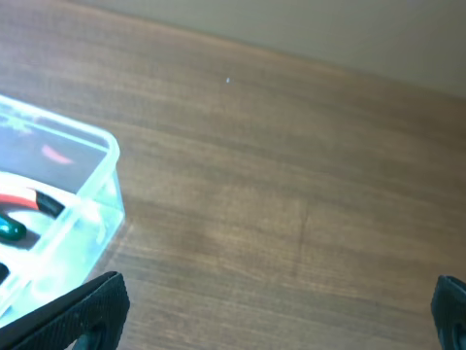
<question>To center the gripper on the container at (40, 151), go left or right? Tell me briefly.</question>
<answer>Should be left.</answer>
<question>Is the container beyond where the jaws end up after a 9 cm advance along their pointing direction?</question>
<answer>Yes.</answer>
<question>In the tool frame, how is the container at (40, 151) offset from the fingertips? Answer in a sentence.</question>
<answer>Move 20.4 cm to the left, 2.1 cm down and 17.5 cm forward.</answer>
